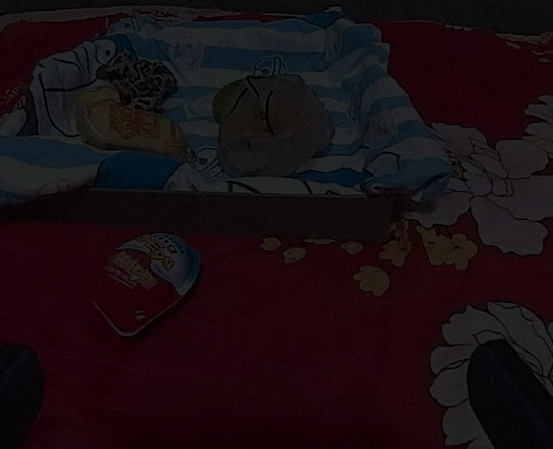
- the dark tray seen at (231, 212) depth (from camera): 33.5 cm
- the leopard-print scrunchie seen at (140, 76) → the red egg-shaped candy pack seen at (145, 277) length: 25.3 cm
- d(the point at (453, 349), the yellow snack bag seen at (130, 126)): 26.7 cm
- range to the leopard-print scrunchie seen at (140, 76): 45.9 cm
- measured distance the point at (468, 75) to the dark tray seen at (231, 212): 31.3 cm
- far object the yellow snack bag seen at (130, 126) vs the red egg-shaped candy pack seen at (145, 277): the yellow snack bag
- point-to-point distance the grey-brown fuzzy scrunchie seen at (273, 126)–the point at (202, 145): 7.4 cm
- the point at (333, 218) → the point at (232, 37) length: 25.8 cm
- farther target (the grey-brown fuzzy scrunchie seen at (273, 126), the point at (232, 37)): the point at (232, 37)
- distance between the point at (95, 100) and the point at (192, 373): 26.2 cm
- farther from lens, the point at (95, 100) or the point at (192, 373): the point at (95, 100)
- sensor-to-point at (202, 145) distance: 41.9 cm
